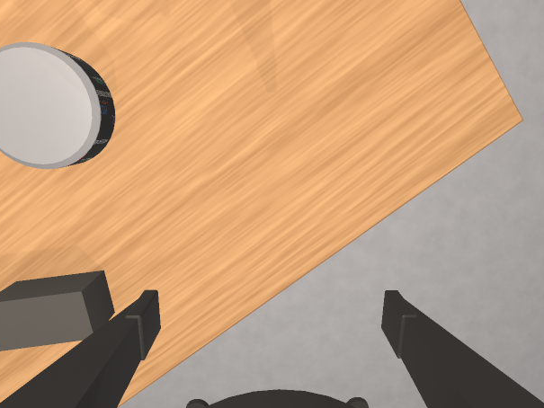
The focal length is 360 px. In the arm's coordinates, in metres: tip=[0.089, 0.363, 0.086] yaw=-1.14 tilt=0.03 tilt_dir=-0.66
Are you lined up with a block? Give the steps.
Block: at (51, 310)
Going straight down, the gripper lands at: (266, 217)
Error right in the image ≈ -0.166 m
Error up in the image ≈ -0.065 m
Image right, in the arm's axes = (cos(yaw), sin(yaw)) = (cos(-1.14), sin(-1.14)) = (0.418, -0.909)
Image up, in the arm's axes = (-sin(yaw), cos(yaw)) = (0.909, 0.418)
Move = error right * image right + error up * image up = -0.166 * (0.418, -0.909) + (-0.065) * (0.909, 0.418) = (-0.128, 0.124) m
New position = tip + move = (0.089, 0.363) + (-0.128, 0.124) = (-0.039, 0.487) m
Distance to move = sqrt((-0.128)^2 + 0.124^2) = 0.178 m
Lined up (within 0.02 m)? 0.178 >= 0.02, so no
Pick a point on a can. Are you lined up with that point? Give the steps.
Can: at (49, 107)
Going straight down, the gripper lands at: (266, 217)
Error right in the image ≈ -0.151 m
Error up in the image ≈ 0.087 m
Image right, in the arm's axes = (cos(yaw), sin(yaw)) = (cos(-1.14), sin(-1.14)) = (0.418, -0.909)
Image up, in the arm's axes = (-sin(yaw), cos(yaw)) = (0.909, 0.418)
Move = error right * image right + error up * image up = -0.151 * (0.418, -0.909) + 0.087 * (0.909, 0.418) = (0.016, 0.174) m
New position = tip + move = (0.089, 0.363) + (0.016, 0.174) = (0.105, 0.537) m
Distance to move = sqrt(0.016^2 + 0.174^2) = 0.175 m
Lined up (within 0.02 m)? 0.175 >= 0.02, so no
